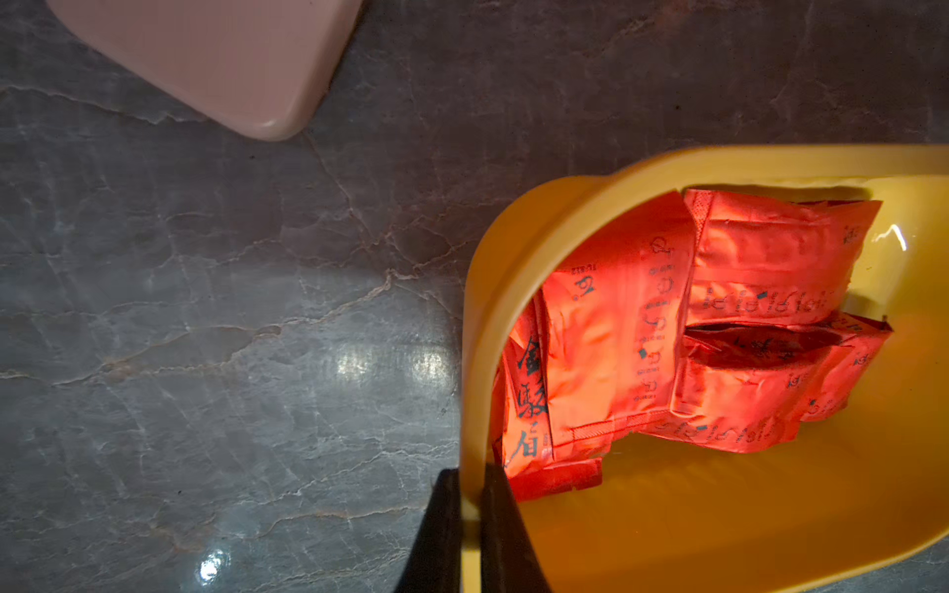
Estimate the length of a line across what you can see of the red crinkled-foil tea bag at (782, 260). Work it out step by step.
Actual span ≈ 5.2 cm
Edges: (782, 201), (782, 324)
Span in the image = 324 − 201 = 123 px
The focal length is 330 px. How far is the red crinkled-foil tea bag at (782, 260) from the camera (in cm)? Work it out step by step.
Distance from the camera = focal length × actual span / span in the image = 330 × 5.2 / 123 = 14.0 cm
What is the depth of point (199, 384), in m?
0.15
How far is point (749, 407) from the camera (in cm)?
14.7
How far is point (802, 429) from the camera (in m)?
0.19
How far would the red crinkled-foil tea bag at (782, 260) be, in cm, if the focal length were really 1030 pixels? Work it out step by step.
Distance from the camera = focal length × actual span / span in the image = 1030 × 5.2 / 123 = 43.5 cm
